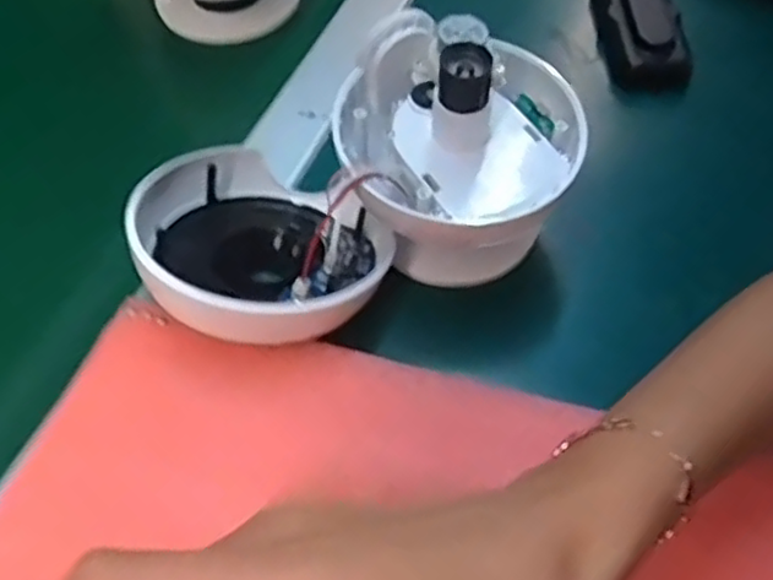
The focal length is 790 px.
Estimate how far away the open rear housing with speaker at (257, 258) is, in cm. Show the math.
Endpoints: (126, 244), (395, 244)
True size ≈ 12.7 cm
Apparent size = 395 - 126 = 269 px
Depth = focal length * true size / apparent size = 790 * 12.7 / 269 = 37.3 cm
